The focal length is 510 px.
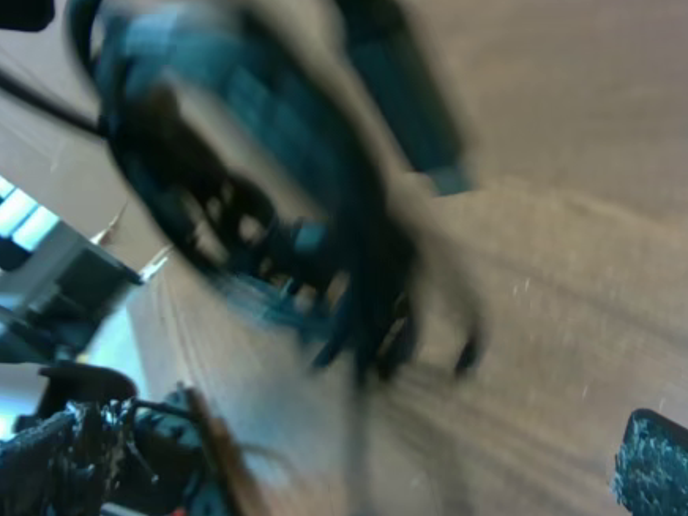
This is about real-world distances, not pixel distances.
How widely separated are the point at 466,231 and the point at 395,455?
20.4 centimetres

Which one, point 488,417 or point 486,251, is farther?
point 486,251

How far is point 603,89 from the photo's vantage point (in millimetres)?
456

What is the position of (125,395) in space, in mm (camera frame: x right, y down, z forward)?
(-171, 108, 415)

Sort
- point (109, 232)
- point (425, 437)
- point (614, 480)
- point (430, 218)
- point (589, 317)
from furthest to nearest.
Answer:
point (109, 232) → point (430, 218) → point (425, 437) → point (589, 317) → point (614, 480)

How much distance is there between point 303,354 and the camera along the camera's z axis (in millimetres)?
505

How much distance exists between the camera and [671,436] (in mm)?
78

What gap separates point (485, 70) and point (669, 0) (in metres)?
0.207

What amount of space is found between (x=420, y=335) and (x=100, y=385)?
252 millimetres

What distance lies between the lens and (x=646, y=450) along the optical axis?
84 mm

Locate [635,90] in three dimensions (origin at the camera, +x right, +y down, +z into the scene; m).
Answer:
(0.255, -0.146, 0.428)

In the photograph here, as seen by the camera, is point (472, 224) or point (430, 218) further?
point (430, 218)

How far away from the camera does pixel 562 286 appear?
0.357 metres

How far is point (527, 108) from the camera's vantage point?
0.515 m

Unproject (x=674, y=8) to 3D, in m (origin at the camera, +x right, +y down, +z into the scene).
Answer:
(0.315, -0.238, 0.460)

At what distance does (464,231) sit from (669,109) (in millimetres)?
191

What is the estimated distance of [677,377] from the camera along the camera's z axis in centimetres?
27.1

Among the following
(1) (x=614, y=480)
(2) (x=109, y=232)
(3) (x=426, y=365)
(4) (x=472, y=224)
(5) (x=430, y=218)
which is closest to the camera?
(1) (x=614, y=480)

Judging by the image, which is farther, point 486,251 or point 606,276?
point 486,251

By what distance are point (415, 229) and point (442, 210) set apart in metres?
0.033

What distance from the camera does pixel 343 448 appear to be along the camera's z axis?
1.310 ft

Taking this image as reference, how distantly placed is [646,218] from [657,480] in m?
0.315

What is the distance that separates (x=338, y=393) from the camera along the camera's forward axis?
0.439 m
